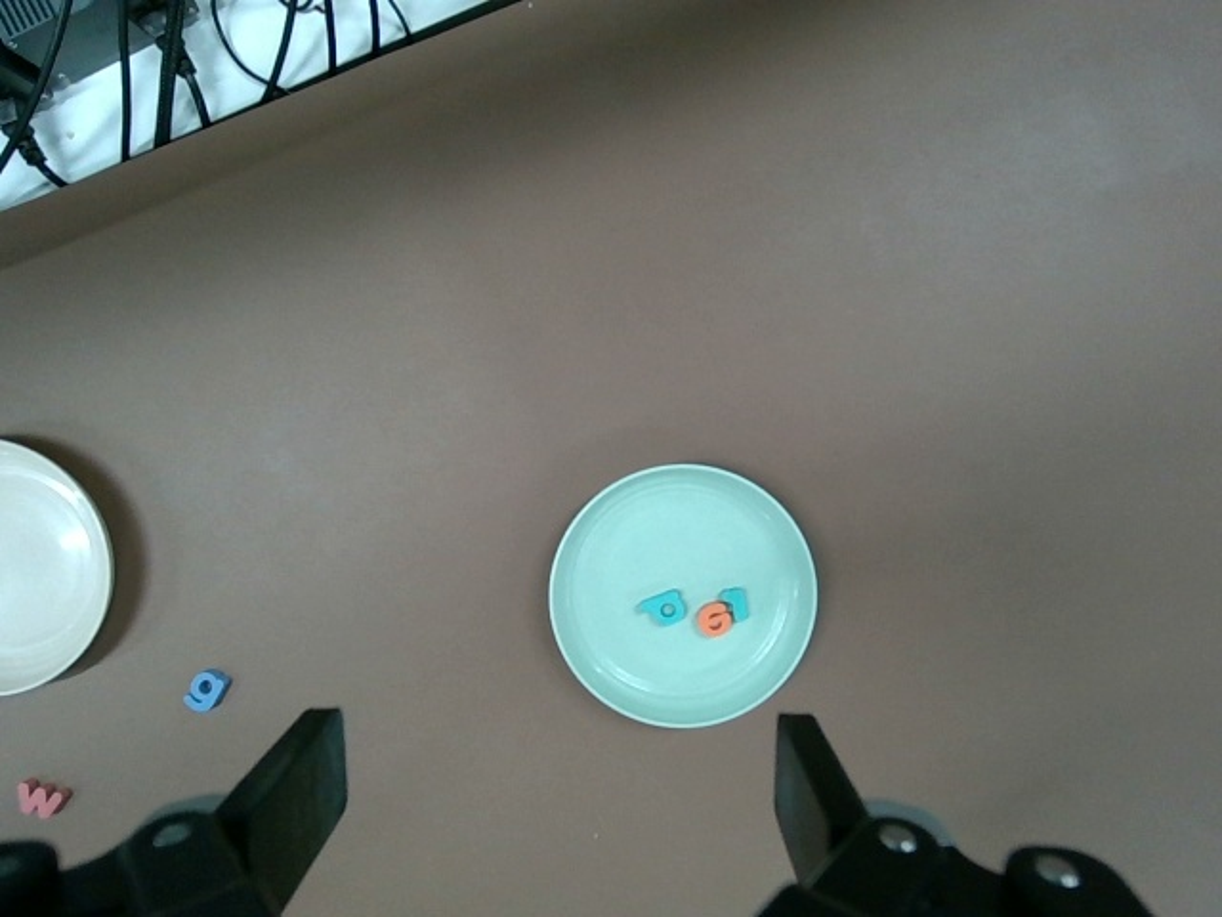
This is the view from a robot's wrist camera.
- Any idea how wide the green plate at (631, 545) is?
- 20.0 cm
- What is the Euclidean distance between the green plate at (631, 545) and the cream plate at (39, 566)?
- 46.5 cm
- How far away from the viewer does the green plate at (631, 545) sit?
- 56.7 cm
